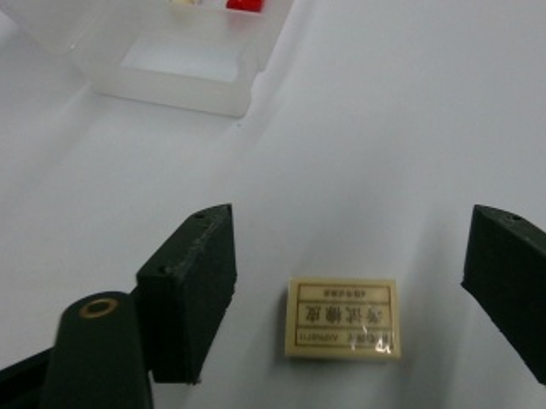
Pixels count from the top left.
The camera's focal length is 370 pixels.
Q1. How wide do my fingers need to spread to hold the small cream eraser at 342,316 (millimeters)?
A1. 22 millimeters, roughly.

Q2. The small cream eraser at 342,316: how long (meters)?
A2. Roughly 0.032 meters at its longest.

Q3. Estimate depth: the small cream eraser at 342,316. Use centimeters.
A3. Maybe 10.8 centimeters.

